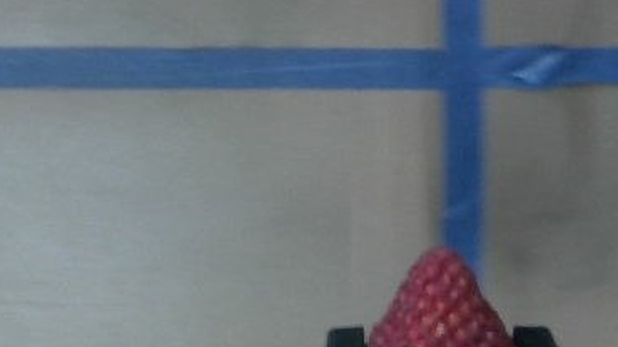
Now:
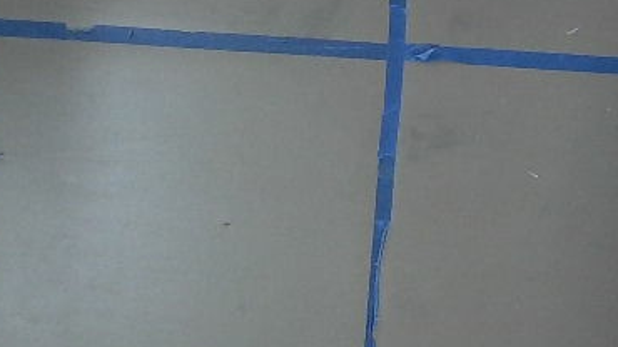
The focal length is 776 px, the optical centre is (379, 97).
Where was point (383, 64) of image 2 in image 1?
[436, 99]
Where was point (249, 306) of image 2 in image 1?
out of view
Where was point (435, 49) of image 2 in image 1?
[558, 56]
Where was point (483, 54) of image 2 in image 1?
out of view
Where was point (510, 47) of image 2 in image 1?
out of view
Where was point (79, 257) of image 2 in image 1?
out of view
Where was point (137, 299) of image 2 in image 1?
out of view
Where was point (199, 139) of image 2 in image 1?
[11, 306]
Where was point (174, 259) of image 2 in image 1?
out of view
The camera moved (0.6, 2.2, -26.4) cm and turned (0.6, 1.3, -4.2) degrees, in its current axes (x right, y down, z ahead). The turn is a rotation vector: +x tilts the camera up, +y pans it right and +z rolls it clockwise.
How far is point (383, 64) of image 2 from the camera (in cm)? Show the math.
In image 1: (436, 99)
Lens distortion: small
Corrected for the turn = (436, 99) rotated by (-0.6, -1.3, 4.2) degrees = (418, 111)
Parallax in y = 111 - 64 = 47 px
Pixels from centre = 111 - 97 = 14 px
Depth = (focal length · move down - pixels from centre · move ahead) / parallax = (776 · 2.2 - 14 · (-26.4)) / 47 = (1707.2 - (-369.6)) / 47 = 2076.8 / 47 = 44.2 cm
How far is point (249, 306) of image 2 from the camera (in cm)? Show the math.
In image 1: out of view, so can't triangulate
Estimated depth ≈ 46.4 cm
